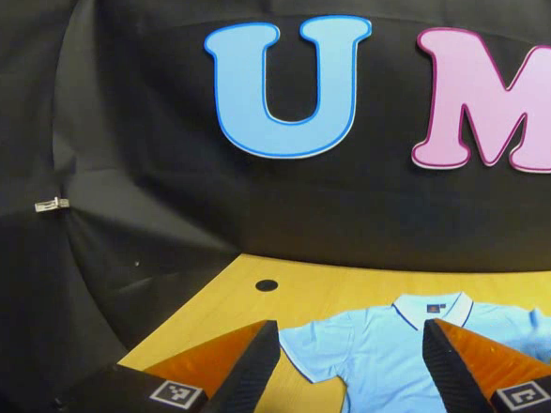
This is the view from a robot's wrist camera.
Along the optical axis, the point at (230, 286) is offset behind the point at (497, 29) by 0.308 metres.
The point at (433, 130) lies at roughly 0.484 metres from the camera.
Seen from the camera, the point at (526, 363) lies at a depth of 0.072 metres.
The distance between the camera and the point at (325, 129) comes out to 0.541 metres.
